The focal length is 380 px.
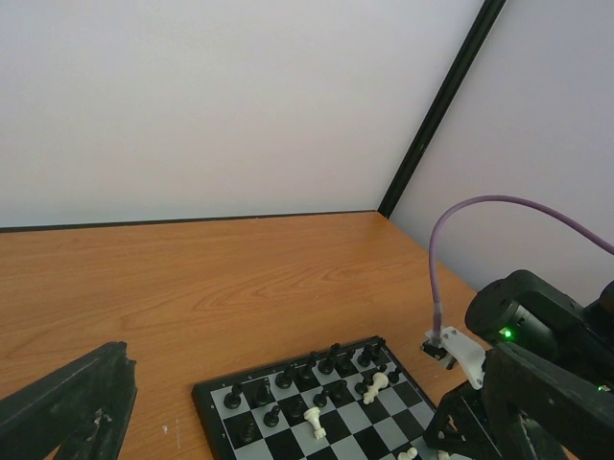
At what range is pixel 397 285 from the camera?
0.72m

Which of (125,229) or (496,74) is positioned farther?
(496,74)

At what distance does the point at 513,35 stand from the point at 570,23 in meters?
0.10

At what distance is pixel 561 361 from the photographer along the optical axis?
1.021 feet

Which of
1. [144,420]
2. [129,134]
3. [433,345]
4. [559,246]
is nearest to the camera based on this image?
[144,420]

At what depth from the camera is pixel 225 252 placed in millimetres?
626

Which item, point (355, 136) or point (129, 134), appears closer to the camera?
point (129, 134)

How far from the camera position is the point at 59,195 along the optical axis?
0.55 metres

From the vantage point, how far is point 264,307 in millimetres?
547

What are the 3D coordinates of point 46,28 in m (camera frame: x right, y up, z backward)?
(-0.296, 0.233, -0.426)

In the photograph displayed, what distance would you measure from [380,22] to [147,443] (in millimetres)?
723

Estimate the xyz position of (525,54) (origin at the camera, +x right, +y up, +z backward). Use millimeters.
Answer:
(456, 365, -765)

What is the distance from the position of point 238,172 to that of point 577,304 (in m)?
0.56

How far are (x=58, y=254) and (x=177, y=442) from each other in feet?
1.00

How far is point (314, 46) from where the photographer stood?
63.4 cm

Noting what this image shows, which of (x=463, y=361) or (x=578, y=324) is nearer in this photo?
(x=578, y=324)

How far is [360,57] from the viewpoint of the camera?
70.2cm

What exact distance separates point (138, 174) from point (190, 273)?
0.19 metres

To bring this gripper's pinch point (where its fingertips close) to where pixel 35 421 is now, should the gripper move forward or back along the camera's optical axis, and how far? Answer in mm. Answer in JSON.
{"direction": "back", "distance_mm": 29}

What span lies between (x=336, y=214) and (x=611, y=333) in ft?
2.08

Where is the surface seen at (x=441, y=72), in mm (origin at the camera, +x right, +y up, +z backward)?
(318, 366, -859)

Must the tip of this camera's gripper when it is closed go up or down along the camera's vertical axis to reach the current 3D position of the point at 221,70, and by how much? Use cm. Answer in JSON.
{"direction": "up", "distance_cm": 28.0}

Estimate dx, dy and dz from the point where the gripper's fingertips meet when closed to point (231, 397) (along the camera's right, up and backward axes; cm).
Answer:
(-7.5, -13.5, -28.7)

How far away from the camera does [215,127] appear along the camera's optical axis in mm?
623

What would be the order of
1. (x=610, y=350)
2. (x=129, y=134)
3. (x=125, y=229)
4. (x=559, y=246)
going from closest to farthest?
(x=610, y=350)
(x=129, y=134)
(x=125, y=229)
(x=559, y=246)

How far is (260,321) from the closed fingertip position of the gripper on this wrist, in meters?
0.44

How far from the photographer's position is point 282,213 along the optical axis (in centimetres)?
84.7
